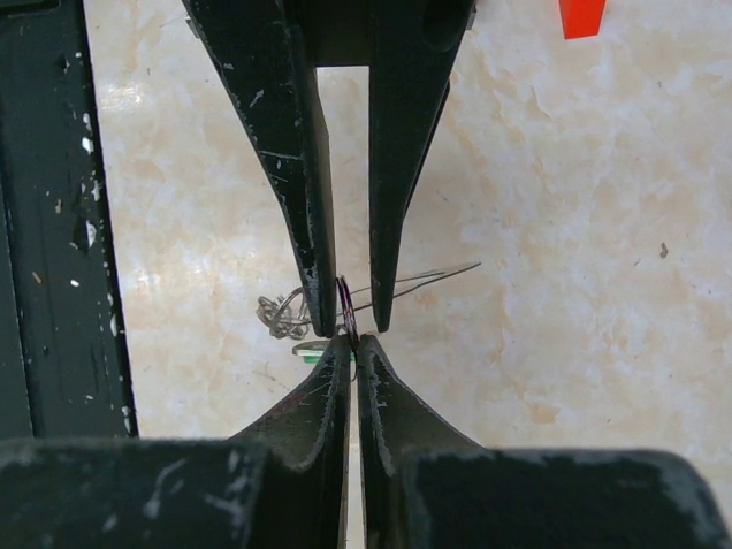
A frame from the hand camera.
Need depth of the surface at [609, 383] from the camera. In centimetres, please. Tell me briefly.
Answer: Maybe 34.6 cm.
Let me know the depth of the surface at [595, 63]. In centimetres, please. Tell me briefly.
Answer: 35.4 cm, roughly.
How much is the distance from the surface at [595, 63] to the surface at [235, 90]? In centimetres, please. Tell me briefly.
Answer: Just about 34.0 cm.
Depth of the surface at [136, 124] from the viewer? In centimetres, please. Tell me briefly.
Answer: 34.6 cm from the camera.
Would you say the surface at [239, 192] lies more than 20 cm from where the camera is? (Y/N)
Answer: Y.
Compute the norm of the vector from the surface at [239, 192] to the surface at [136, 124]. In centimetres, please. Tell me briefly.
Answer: 8.7 cm
